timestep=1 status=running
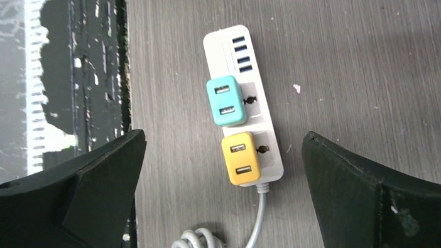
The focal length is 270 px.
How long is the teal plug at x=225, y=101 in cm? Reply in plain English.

It comes to about 4.2 cm.

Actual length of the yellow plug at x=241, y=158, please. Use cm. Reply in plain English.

4.0 cm or so.

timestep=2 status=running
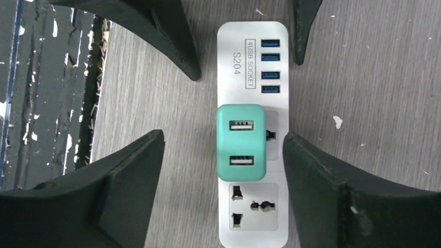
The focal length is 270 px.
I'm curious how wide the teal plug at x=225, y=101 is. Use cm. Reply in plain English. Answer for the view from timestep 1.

It's about 2.7 cm across.

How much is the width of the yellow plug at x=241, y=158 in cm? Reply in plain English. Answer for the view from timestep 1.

Probably around 2.6 cm.

